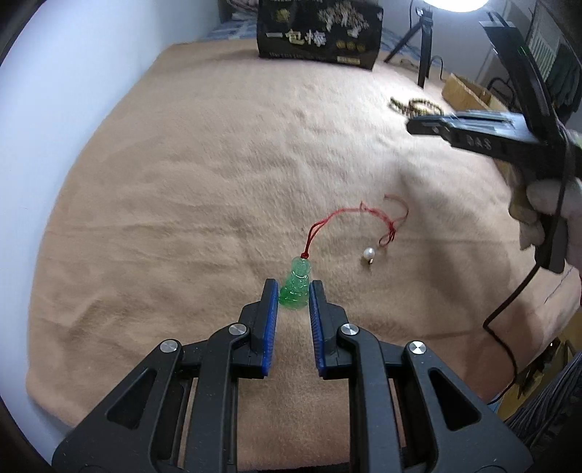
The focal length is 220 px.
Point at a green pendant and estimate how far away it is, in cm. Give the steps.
Position in the image: (294, 296)
Edge pixels: (292, 309), (297, 257)
Apparent span = sqrt((297 - 292)^2 + (309 - 257)^2) = 52 px
Real span ≈ 2.9 cm
Distance from the camera = focal length * real span / apparent span = 220 * 2.9 / 52 = 12.3 cm
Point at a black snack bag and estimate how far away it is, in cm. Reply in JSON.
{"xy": [283, 36], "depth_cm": 30.3}
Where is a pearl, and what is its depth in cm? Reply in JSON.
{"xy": [368, 255], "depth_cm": 15.8}
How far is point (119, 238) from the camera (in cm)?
15.1
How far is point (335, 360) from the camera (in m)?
0.065
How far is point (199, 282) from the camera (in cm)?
14.4
